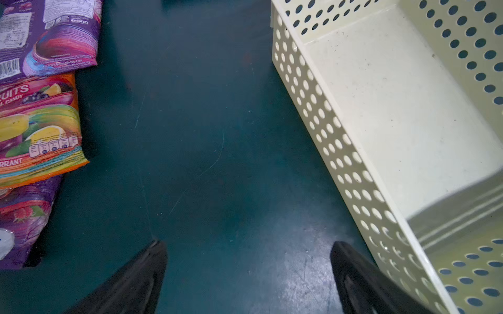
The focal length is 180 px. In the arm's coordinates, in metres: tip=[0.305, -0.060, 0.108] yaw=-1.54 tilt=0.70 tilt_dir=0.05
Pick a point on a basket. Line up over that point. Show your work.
Basket: at (390, 70)
Where the gripper would land: (250, 224)
Gap right in the picture ≈ 0.174 m
Gap up in the picture ≈ 0.168 m
Picture right, in the arm's axes = (cos(yaw), sin(yaw)) = (cos(-1.54), sin(-1.54)) = (0.031, -1.000)
Picture up, in the arm's axes = (-sin(yaw), cos(yaw)) = (1.000, 0.031)
Move = gap right × picture right + gap up × picture up = 0.174 × (0.031, -1.000) + 0.168 × (1.000, 0.031) = (0.173, -0.169) m
New position = tip + move = (0.305, -0.060) + (0.173, -0.169) = (0.478, -0.229) m
Distance to move = √(0.173² + (-0.169)²) = 0.242 m
Lined up before moving (within 0.02 m)? 0.242 ≥ 0.02, so no
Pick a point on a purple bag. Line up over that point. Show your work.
Purple bag: at (49, 31)
Where the gripper would land: (250, 224)
Gap right in the picture ≈ -0.247 m
Gap up in the picture ≈ 0.217 m
Picture right, in the arm's axes = (cos(yaw), sin(yaw)) = (cos(-1.54), sin(-1.54)) = (0.031, -1.000)
Picture up, in the arm's axes = (-sin(yaw), cos(yaw)) = (1.000, 0.031)
Move = gap right × picture right + gap up × picture up = -0.247 × (0.031, -1.000) + 0.217 × (1.000, 0.031) = (0.209, 0.254) m
New position = tip + move = (0.305, -0.060) + (0.209, 0.254) = (0.514, 0.194) m
Distance to move = √(0.209² + 0.254²) = 0.329 m
Lined up before moving (within 0.02 m)? 0.329 ≥ 0.02, so no
